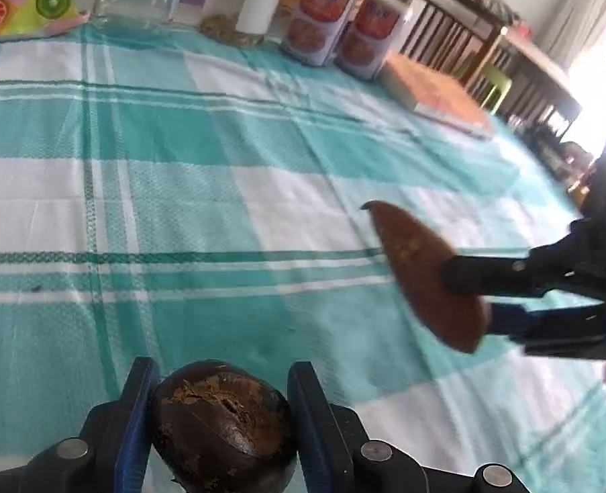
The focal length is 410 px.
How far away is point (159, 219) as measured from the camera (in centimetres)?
22.3

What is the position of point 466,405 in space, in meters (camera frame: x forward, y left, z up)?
(0.239, -0.109, -0.098)

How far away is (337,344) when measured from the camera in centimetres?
22.4

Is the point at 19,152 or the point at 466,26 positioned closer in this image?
the point at 19,152

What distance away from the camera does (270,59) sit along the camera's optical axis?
447 millimetres

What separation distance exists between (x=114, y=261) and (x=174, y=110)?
0.520 ft

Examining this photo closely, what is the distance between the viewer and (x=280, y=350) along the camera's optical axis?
204 mm

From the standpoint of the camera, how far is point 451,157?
1.612ft

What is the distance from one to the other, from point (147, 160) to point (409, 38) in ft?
7.841

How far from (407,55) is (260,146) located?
228.3 cm

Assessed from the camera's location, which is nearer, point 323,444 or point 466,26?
point 323,444

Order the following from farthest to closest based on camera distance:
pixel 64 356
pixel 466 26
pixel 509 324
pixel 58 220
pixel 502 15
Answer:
pixel 502 15 > pixel 466 26 > pixel 509 324 > pixel 58 220 > pixel 64 356

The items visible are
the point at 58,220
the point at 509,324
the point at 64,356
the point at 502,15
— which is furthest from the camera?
the point at 502,15

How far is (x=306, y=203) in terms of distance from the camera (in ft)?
0.956

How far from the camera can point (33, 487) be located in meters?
0.053

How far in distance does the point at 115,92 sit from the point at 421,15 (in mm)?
2334

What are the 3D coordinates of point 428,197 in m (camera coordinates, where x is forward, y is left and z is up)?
(0.389, -0.123, 0.047)

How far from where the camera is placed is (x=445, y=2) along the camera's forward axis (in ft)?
6.944

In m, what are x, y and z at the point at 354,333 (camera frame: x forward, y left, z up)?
(0.234, -0.031, -0.049)

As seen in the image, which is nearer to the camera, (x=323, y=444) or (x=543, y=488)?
(x=323, y=444)

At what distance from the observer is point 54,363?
5.74 inches

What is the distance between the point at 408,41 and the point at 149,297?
247.6 cm

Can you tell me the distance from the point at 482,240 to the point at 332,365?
25.1cm
